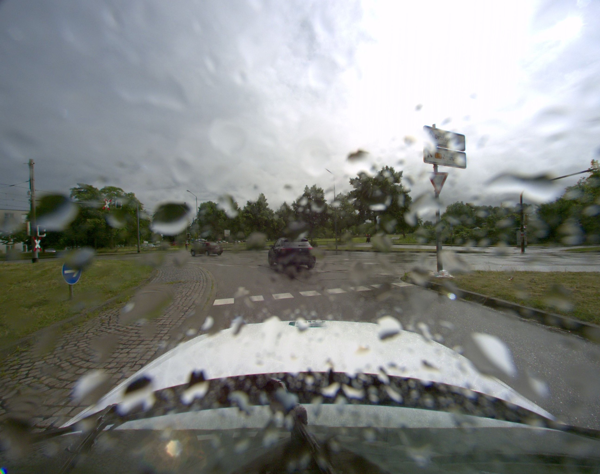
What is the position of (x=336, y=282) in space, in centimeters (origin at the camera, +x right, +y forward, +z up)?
(106, 743, -152)

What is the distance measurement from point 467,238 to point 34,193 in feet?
147

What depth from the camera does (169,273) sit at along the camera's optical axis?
31.6ft

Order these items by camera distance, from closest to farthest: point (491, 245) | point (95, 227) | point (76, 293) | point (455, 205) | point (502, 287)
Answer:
point (502, 287) → point (76, 293) → point (455, 205) → point (491, 245) → point (95, 227)

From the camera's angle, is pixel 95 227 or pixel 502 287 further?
pixel 95 227

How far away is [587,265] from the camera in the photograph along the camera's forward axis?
972cm

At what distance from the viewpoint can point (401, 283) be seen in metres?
7.08

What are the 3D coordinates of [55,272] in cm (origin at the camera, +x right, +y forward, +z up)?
(-1221, 1101, -177)

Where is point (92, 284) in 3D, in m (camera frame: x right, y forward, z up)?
(-6.59, 6.98, -1.51)

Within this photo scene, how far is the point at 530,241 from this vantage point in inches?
969

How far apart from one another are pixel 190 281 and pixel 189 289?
90cm

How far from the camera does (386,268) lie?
10786 mm

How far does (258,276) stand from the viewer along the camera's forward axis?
8866 mm

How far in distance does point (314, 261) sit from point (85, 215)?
46401 mm

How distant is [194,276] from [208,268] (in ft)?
10.3

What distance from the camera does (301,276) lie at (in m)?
9.04

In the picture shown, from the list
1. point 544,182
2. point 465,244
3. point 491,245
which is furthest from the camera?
point 465,244

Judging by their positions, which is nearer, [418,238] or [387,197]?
[387,197]

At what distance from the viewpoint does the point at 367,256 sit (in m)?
18.2

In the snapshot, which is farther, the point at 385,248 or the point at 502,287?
the point at 385,248

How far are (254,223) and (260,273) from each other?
98.3 ft

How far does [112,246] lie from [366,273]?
59617 millimetres

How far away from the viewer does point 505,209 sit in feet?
240
